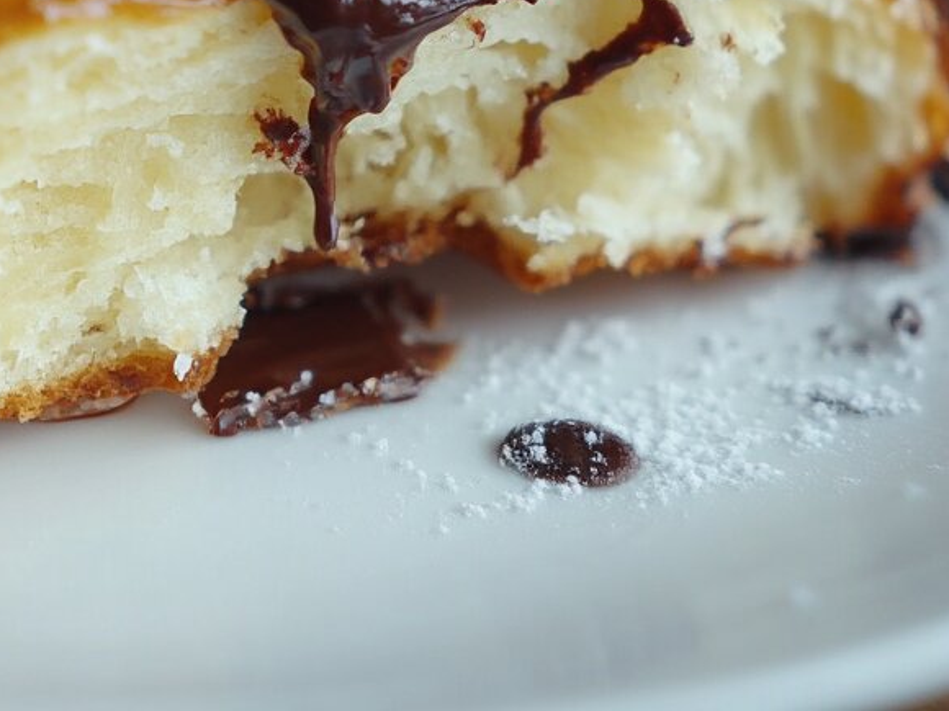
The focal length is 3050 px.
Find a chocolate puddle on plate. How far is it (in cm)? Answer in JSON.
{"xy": [323, 353], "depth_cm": 18.1}
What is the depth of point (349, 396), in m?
0.177
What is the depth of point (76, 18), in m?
0.166
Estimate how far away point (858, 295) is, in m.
0.188
